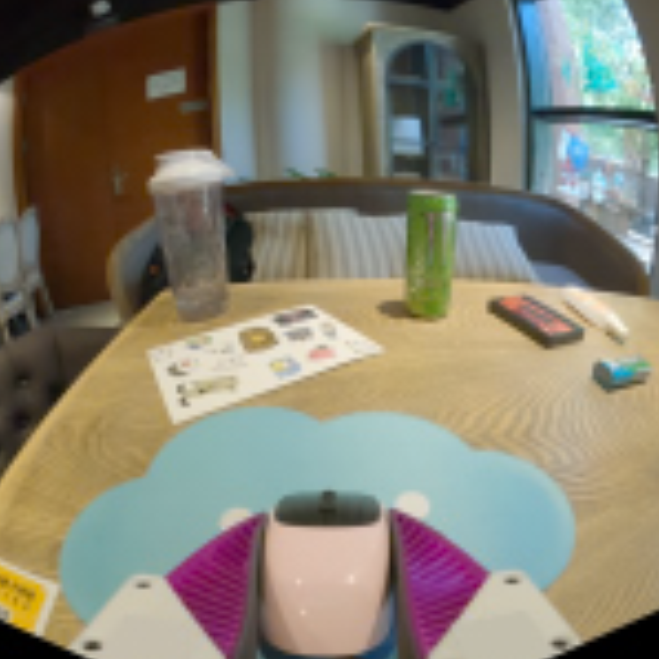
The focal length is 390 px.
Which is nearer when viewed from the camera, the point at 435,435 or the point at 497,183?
the point at 435,435

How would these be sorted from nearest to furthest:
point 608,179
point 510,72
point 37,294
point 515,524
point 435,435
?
point 515,524
point 435,435
point 608,179
point 510,72
point 37,294

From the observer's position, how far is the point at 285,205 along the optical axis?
4.938 feet

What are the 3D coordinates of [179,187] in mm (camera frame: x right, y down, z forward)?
(-169, -166, 400)

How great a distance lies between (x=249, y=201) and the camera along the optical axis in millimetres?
1521

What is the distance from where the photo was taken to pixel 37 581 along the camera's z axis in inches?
5.58

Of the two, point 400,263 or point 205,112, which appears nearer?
point 400,263

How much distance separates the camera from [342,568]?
0.353 feet

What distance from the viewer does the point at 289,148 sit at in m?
2.506

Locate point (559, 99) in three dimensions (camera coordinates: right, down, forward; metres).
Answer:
(1.368, -1.425, 1.666)

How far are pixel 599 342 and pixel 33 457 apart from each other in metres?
0.620

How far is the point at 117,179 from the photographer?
8.397 ft

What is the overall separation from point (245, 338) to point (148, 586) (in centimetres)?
35.1

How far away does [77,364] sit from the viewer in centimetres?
61.1

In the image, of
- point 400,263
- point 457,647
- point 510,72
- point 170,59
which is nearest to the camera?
point 457,647

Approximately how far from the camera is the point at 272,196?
1508 millimetres

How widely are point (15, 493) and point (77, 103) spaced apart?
11.110ft

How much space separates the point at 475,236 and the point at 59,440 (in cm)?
133.0

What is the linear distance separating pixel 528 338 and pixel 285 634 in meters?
0.408

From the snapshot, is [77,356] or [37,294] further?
[37,294]

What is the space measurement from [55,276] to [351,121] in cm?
272.4

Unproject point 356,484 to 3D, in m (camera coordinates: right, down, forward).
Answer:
(0.017, 0.096, 0.228)

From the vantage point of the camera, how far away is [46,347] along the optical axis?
0.590 meters
